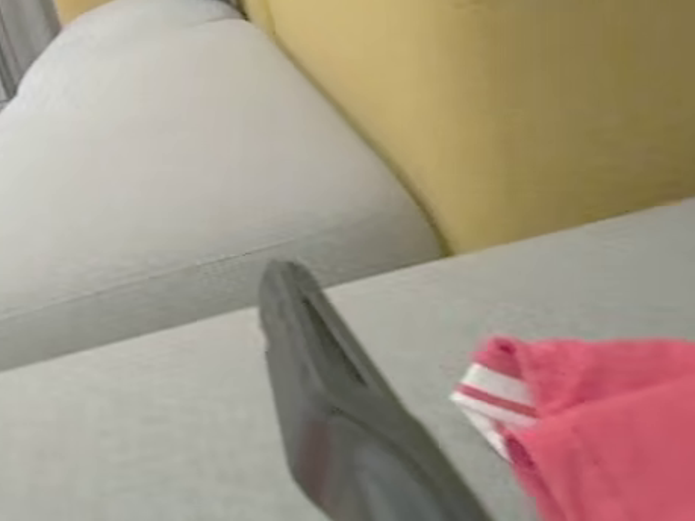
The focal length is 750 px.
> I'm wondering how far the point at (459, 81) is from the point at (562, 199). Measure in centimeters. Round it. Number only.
11
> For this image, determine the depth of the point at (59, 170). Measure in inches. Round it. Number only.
31
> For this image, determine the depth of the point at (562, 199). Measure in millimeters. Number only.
574
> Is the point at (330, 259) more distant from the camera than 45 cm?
Yes.
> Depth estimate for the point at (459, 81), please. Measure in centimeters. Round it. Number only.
56
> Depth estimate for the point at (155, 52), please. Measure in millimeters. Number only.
1326
